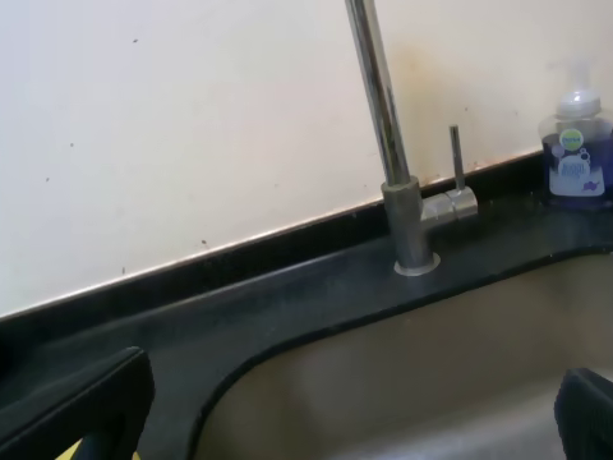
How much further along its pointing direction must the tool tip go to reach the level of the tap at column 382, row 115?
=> 0.303 m
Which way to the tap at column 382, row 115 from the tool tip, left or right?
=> right
